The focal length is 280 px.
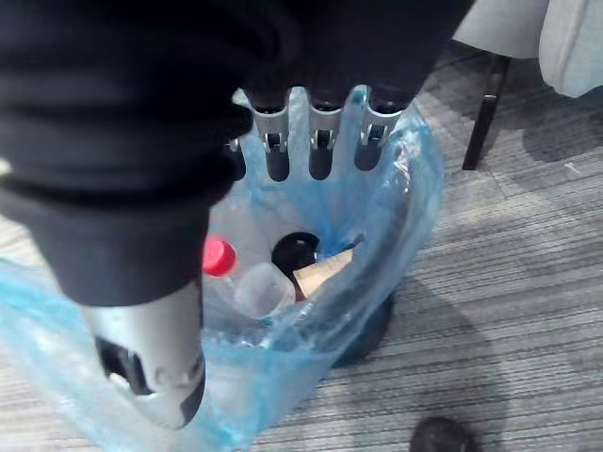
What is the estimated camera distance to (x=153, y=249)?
0.08 metres

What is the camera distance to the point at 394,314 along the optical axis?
393mm

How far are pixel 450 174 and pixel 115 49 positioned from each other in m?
0.49

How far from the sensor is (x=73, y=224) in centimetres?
6.5

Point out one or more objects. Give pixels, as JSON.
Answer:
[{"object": "small bin", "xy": [374, 331]}]

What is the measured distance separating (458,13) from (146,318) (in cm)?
10.9

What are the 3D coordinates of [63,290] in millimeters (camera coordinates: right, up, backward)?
(-71, -17, -87)

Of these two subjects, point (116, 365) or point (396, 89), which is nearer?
point (396, 89)

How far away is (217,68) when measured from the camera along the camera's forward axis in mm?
61

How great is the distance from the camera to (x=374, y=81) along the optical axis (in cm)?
6.1

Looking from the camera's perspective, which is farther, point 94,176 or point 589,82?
point 589,82

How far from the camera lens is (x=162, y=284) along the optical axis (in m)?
0.09

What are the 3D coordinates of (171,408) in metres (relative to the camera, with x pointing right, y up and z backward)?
(-0.049, -0.068, -0.112)

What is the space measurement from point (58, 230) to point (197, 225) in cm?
3.1

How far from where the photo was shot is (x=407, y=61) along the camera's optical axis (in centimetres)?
5.7

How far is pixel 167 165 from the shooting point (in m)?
0.07

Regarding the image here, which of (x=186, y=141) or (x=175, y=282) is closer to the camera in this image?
(x=186, y=141)
